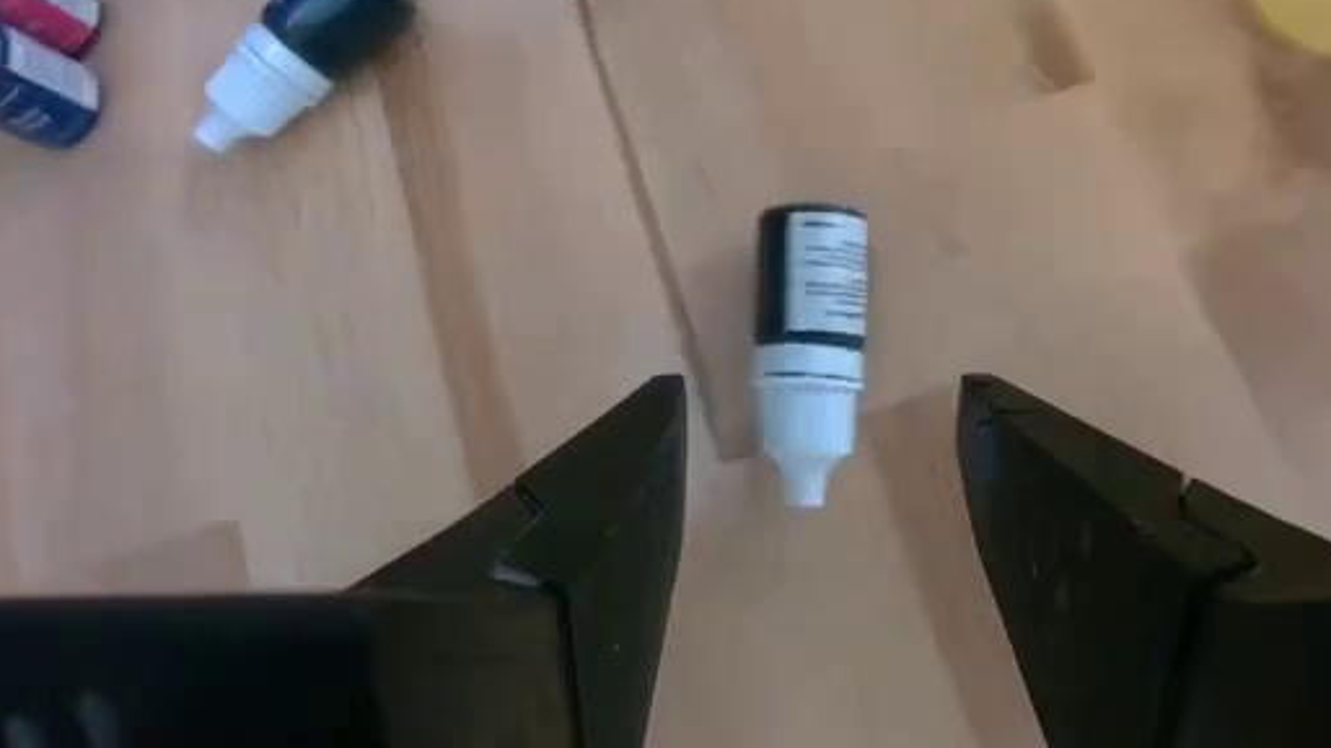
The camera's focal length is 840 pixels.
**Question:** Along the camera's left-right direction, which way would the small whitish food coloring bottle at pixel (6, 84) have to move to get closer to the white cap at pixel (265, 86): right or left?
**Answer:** Right

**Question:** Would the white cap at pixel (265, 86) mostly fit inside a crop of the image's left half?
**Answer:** Yes

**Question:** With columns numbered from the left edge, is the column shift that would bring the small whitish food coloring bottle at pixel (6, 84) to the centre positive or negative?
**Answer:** Positive

